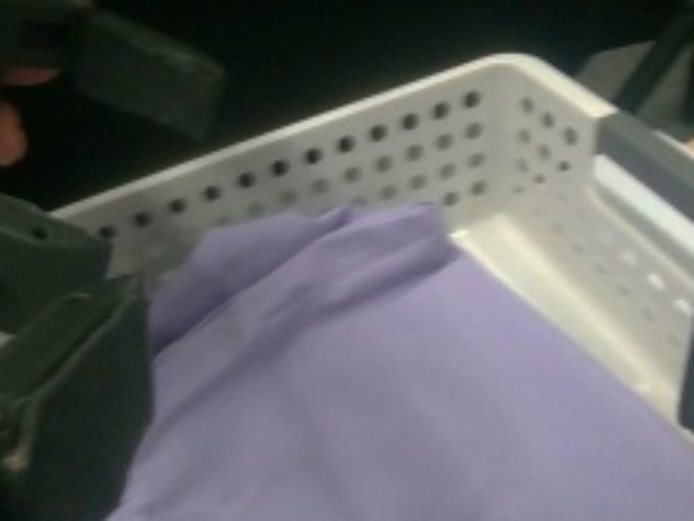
Does point 664,352 lie beyond 50 centimetres of the camera?
A. Yes
B. No

B

From the camera's point of view, is point 427,178 more than 60 centimetres away?
A. No
B. Yes

A

Say which is more distant from the camera: point 33,431 or point 531,513.
A. point 33,431
B. point 531,513

B

Find the depth of point 436,83.
A. 188.2 centimetres
B. 29.2 centimetres
C. 54.3 centimetres
D. 101.1 centimetres

B

distance from point 664,352 to point 632,162?
A. 7.3 centimetres
B. 3.8 centimetres

A

Give me the depth of point 373,273.
A. 28.9 centimetres
B. 72.0 centimetres
C. 45.6 centimetres

A

Estimate the distance between the camera and point 632,162.
A. 24.5 centimetres
B. 53.7 centimetres

A

How much distance lies between point 373,273 and point 33,431, point to point?
A. 23.0 centimetres
B. 43.1 centimetres
C. 12.3 centimetres
D. 6.6 centimetres

A

